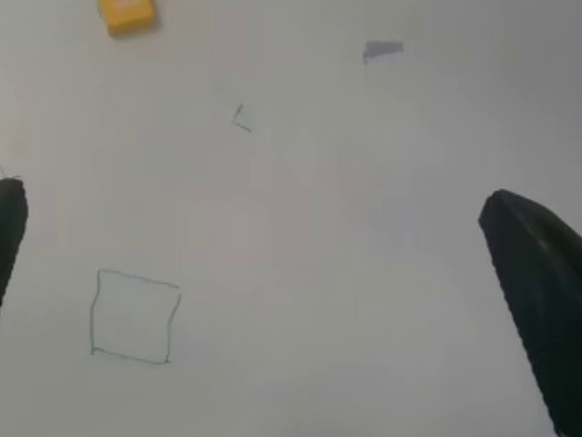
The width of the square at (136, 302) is five centimetres.
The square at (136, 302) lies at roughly thirty-seven centimetres from the camera.
